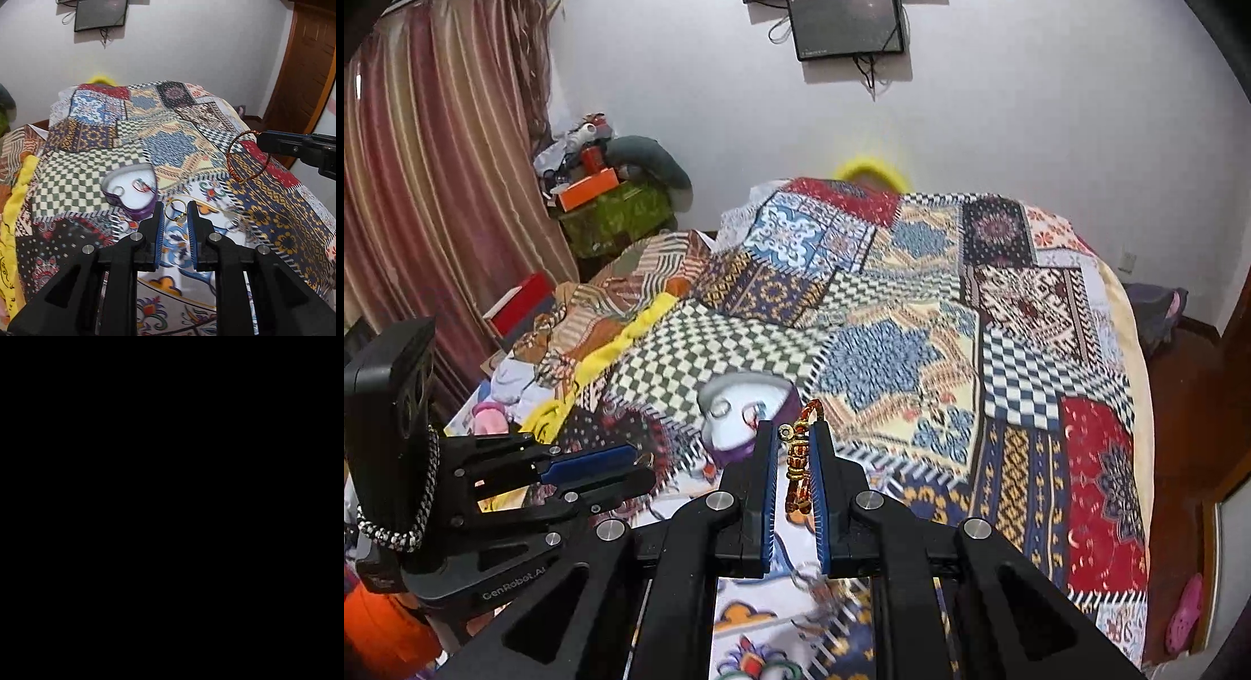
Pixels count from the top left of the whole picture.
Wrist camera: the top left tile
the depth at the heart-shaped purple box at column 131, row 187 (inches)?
It's 10.5 in away.
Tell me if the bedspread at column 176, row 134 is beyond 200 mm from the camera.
yes
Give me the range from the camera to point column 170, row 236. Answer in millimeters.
Estimated at 196 mm.
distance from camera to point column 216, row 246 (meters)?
0.070 m.
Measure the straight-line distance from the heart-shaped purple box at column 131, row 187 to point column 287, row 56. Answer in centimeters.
Around 230.2 cm, point to point.
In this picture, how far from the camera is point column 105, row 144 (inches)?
Close to 16.2 in.
